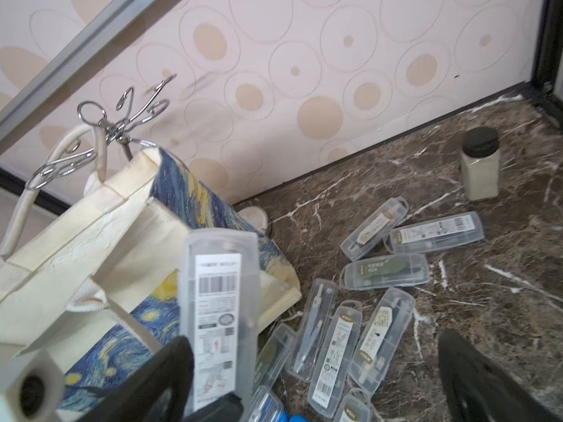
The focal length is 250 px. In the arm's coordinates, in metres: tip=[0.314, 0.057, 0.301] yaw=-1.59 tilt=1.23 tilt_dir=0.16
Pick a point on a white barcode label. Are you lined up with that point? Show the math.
White barcode label: pixel (216, 277)
Going straight down, the gripper lands at: (429, 412)
Gap right in the picture ~ -0.064 m
Gap up in the picture ~ 0.041 m
Picture right, in the arm's axes = (cos(yaw), sin(yaw)) = (cos(-1.59), sin(-1.59)) = (-0.019, -1.000)
Picture up, in the arm's axes = (-sin(yaw), cos(yaw)) = (1.000, -0.019)
Move = gap right * picture right + gap up * picture up = -0.064 * (-0.019, -1.000) + 0.041 * (1.000, -0.019) = (0.042, 0.063) m
Goal = tip + move = (0.314, 0.057) + (0.042, 0.063) = (0.356, 0.120) m
Length of the move = sqrt(0.042**2 + 0.063**2) = 0.076 m
Lined up (within 0.02 m)? 0.076 >= 0.02, so no
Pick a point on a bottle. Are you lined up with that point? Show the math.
Bottle: pixel (478, 152)
Going straight down, the gripper lands at: (429, 412)
Gap right in the picture ~ 0.144 m
Gap up in the picture ~ 0.241 m
Picture right, in the arm's axes = (cos(yaw), sin(yaw)) = (cos(-1.59), sin(-1.59)) = (-0.019, -1.000)
Picture up, in the arm's axes = (-sin(yaw), cos(yaw)) = (1.000, -0.019)
Move = gap right * picture right + gap up * picture up = 0.144 * (-0.019, -1.000) + 0.241 * (1.000, -0.019) = (0.238, -0.149) m
Goal = tip + move = (0.314, 0.057) + (0.238, -0.149) = (0.552, -0.092) m
Length of the move = sqrt(0.238**2 + (-0.149)**2) = 0.281 m
Lined up (within 0.02 m)? 0.281 >= 0.02, so no
